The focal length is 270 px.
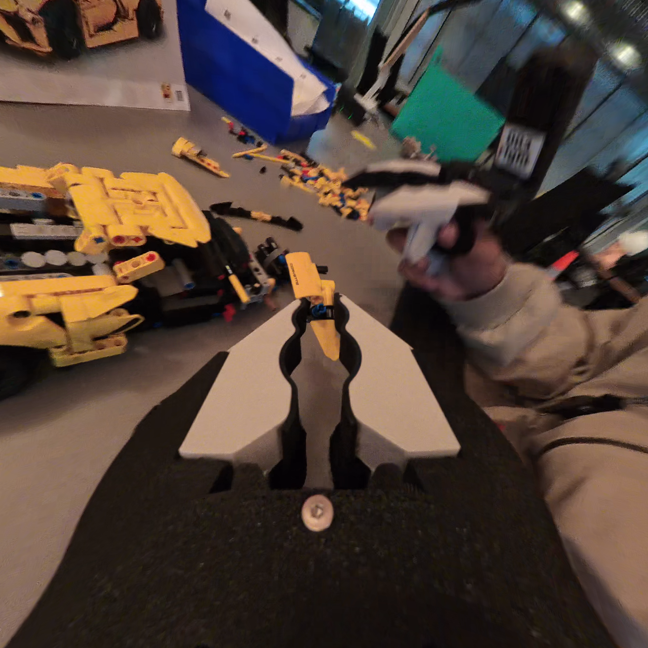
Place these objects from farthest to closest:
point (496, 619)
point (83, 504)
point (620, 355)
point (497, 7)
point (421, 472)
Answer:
point (497, 7) > point (620, 355) > point (83, 504) > point (421, 472) > point (496, 619)

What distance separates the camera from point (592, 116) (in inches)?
177.88

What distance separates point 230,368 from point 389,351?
0.176 feet

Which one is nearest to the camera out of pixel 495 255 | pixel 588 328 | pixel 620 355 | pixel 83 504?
pixel 83 504

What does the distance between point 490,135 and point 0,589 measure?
1.571 metres

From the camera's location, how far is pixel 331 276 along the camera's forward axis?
325 mm

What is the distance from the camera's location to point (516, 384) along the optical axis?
0.327 m

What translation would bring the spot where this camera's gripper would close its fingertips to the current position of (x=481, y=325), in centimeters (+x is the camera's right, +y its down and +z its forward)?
(17.2, 1.6, 14.4)

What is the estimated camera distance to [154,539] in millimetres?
46

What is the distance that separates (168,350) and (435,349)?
25.7 cm

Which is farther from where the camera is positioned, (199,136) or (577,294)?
(577,294)

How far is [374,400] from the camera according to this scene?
7.7 cm

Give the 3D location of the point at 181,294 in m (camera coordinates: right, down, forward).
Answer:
(-0.105, -0.022, 0.200)

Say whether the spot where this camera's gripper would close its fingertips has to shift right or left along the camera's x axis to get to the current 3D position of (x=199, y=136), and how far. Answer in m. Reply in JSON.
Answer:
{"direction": "left", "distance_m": 0.172}

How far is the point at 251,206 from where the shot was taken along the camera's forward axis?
33.4 centimetres

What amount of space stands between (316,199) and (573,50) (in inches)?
12.19

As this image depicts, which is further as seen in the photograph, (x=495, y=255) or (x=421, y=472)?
(x=495, y=255)

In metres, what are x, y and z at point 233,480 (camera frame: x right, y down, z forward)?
(-0.021, 0.036, 0.062)

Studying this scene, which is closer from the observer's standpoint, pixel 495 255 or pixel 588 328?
pixel 495 255

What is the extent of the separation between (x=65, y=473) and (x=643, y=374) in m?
0.410

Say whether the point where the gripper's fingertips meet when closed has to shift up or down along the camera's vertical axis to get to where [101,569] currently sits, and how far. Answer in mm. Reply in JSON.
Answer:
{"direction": "down", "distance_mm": 56}

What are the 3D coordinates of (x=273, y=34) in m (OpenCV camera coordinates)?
(-0.097, -0.557, 0.523)

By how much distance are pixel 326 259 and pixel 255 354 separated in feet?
0.874

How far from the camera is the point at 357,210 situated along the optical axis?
0.468m

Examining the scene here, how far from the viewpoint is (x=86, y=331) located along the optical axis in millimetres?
132

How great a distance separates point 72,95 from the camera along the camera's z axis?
28.6cm

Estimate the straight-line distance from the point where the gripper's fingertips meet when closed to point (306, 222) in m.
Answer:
0.256
